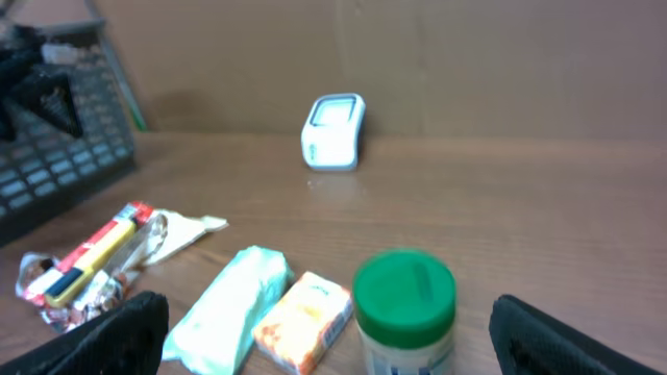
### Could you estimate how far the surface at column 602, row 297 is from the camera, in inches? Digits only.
10.8

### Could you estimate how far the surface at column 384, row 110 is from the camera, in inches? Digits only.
25.0

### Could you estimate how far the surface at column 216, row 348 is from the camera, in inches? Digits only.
10.7

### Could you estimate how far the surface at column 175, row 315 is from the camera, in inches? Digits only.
13.1

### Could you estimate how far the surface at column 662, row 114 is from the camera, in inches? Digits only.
17.9

